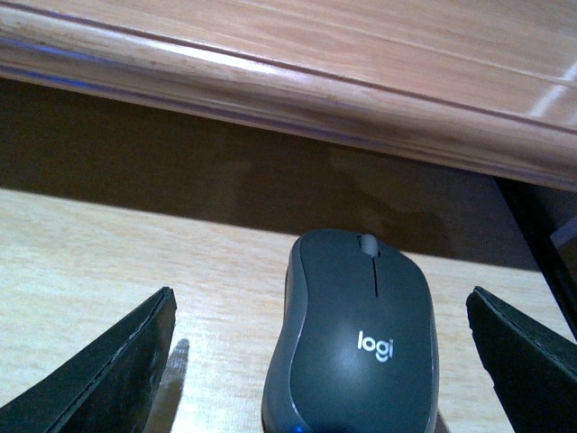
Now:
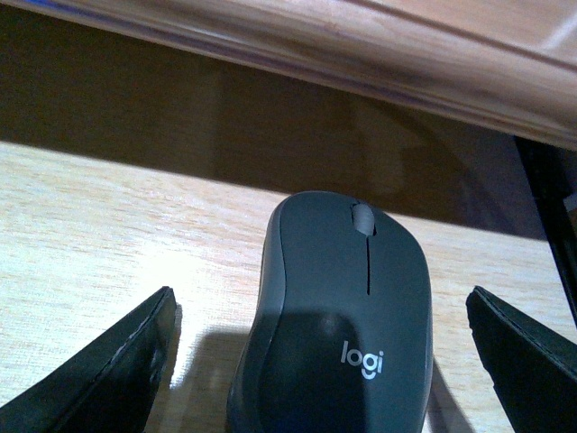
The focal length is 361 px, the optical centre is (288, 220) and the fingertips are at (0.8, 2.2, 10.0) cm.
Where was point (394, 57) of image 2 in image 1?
[379, 116]
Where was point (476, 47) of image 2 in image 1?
[439, 107]
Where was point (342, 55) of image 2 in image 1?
[339, 117]
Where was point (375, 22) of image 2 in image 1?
[363, 93]
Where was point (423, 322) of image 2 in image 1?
[426, 321]
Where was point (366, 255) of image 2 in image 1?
[373, 270]
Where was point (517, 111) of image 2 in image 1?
[481, 152]
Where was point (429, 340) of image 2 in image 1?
[433, 338]
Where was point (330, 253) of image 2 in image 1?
[343, 269]
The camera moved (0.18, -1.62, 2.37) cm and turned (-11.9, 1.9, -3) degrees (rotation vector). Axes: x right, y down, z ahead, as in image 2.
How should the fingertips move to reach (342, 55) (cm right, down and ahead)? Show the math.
Same point in image 1: (339, 117)
Lens distortion: small, but the shift is too small to rely on once the turn is undone
Depth by eye ≈ 8.7 cm
Right of the camera = (x - centre x) · depth / focal length = (342 - 288) · 8.7 / 361 = 1.3 cm
Down from the camera = (y - centre y) · depth / focal length = (55 - 220) · 8.7 / 361 = -4.0 cm
Offset = (right, down, depth) - fingertips = (1.3, -4.0, 8.7) - (0.8, 2.2, 10.0) = (0.5, -6.2, -1.3) cm
Between the fingers? no
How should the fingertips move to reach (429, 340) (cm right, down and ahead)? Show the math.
Same point in image 1: (433, 338)
Lens distortion: small
With the camera's turn undone = (433, 338) rotated by (11.9, -1.9, 3) degrees = (409, 265)
Shift in y = 265 - 340 = -75 px
Pixels from centre = 265 - 220 = 45 px
Depth = (focal length · move down - pixels from centre · move ahead) / shift = (361 · (-1.62) - 45 · 2.37) / (-75) = (-584.82 - 106.65) / (-75) = -691.47 / (-75) = 9.2 cm
Right of the camera = (x - centre x) · depth / focal length = (429 - 288) · 9.2 / 361 = 3.6 cm
Down from the camera = (y - centre y) · depth / focal length = (340 - 220) · 9.2 / 361 = 3.1 cm
Offset = (right, down, depth) - fingertips = (3.6, 3.1, 9.2) - (0.8, 2.2, 10.0) = (2.8, 0.9, -0.8) cm
Between the fingers? maybe
